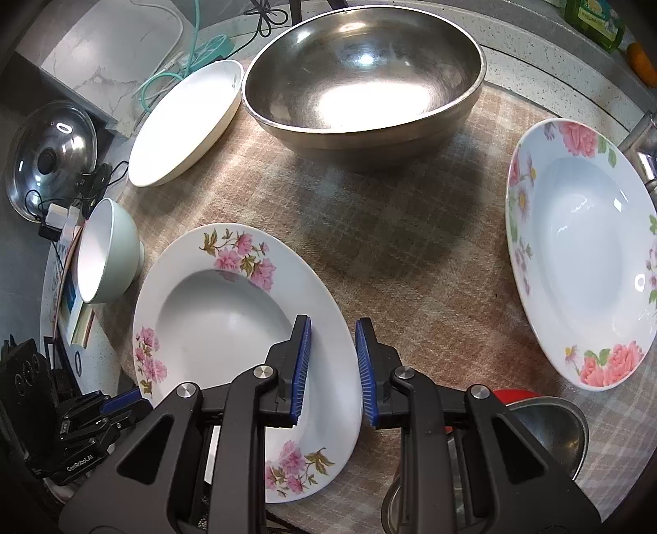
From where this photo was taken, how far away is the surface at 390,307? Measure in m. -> 0.142 m
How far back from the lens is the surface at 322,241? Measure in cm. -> 16.2 cm
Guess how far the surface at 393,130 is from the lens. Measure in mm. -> 89 mm
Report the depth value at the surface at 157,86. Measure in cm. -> 36.5 cm
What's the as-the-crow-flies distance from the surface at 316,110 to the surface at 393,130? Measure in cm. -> 8.6 cm
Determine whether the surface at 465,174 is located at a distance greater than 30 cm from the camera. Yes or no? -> no
